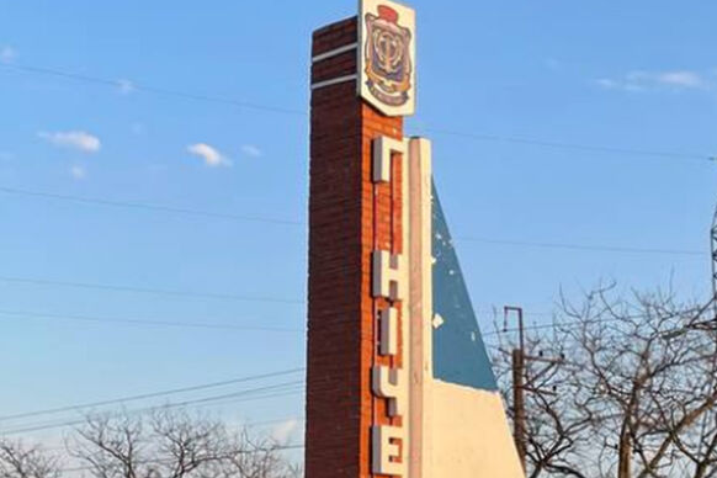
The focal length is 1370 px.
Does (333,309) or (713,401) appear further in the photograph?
(713,401)

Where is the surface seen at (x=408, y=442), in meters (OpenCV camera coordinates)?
(0.49, 2.01, 13.38)

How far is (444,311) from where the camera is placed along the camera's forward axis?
14.4 meters

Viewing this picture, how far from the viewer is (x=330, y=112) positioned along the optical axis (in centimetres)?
1398

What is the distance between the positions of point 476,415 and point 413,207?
232cm

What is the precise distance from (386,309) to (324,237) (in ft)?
3.18

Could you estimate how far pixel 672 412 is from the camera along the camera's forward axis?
1822cm

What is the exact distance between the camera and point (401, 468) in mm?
13159

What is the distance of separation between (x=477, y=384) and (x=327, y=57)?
379cm

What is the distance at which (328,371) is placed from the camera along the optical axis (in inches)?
524

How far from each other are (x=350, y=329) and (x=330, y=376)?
1.63ft

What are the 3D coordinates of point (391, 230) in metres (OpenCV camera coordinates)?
(0.33, -0.08, 13.71)

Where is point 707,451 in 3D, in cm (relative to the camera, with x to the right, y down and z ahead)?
(458, 278, 1775)

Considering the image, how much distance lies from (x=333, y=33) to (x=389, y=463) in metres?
4.43

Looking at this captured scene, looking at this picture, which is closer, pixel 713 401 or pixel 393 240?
pixel 393 240

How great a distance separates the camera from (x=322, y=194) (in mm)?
13815

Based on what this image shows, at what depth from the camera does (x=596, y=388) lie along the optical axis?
18.9 meters

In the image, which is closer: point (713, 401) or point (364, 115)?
point (364, 115)

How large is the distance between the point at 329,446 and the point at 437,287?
2263 millimetres

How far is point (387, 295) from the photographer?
13418 mm

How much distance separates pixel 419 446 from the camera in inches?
526
